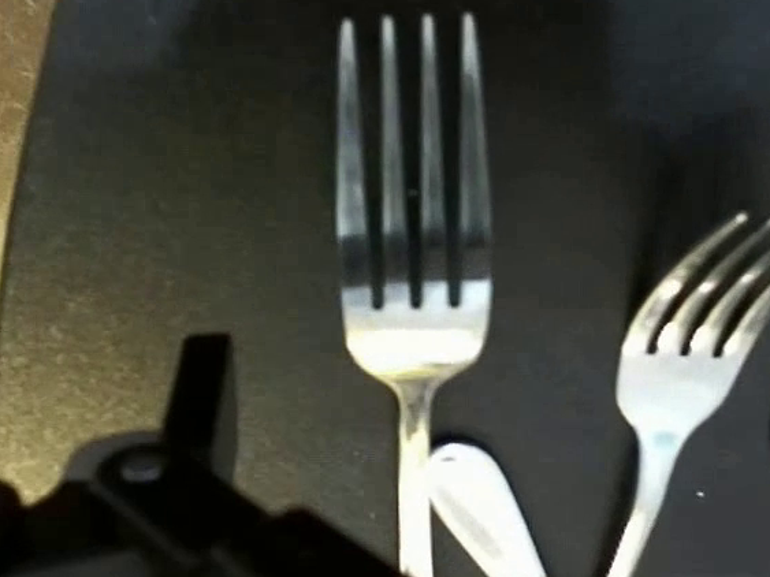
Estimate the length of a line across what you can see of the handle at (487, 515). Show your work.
Physical size ≈ 1.7 cm
Edge pixels: (450, 533), (518, 501)
Apparent size = √((518 - 450)² + (533 - 501)²) = 75 px
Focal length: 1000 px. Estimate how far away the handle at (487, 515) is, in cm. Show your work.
Distance = focal length · physical size / apparent size = 1000 · 1.7 / 75 = 22.7 cm
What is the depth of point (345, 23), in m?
0.162
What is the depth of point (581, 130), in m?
0.173
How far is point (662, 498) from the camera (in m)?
0.216
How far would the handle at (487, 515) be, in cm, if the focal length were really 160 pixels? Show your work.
Distance = focal length · physical size / apparent size = 160 · 1.7 / 75 = 3.6 cm
